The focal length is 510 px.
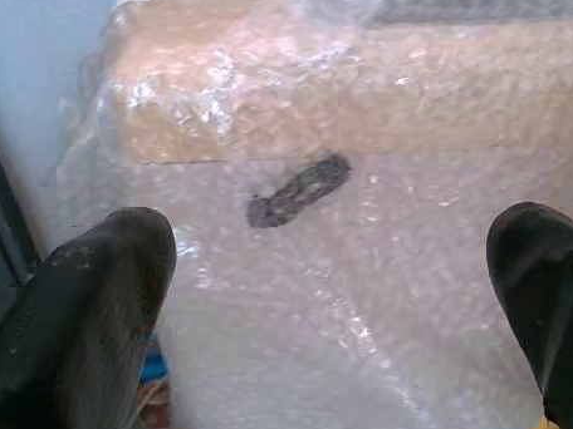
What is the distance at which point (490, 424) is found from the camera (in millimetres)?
312

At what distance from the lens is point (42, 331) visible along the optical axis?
2.42 inches

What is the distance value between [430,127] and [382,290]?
90mm

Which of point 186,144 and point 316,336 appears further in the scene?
point 316,336

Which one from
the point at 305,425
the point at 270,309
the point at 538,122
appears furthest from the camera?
the point at 305,425

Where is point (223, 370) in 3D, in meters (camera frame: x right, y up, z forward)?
(-0.037, -0.093, 0.305)

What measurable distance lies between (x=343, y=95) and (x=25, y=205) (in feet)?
2.57

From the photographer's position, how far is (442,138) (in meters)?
0.23

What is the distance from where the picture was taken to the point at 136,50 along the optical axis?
0.24 meters

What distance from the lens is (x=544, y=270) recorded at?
0.259 feet

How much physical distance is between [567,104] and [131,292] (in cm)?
21.8

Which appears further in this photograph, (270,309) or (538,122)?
(270,309)

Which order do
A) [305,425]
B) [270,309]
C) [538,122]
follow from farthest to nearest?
[305,425] > [270,309] > [538,122]

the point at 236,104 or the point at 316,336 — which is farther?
the point at 316,336

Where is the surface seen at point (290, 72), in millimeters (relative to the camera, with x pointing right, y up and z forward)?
(2, 65, 229)

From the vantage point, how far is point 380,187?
24.7 centimetres

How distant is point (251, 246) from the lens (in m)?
0.26

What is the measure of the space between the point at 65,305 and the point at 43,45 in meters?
0.77

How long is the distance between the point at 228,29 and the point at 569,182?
18.2cm

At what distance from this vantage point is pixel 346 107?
0.23 metres

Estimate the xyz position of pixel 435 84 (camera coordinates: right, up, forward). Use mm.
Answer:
(67, 58, 224)

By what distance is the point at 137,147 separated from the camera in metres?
0.24

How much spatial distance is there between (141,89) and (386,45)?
114 millimetres
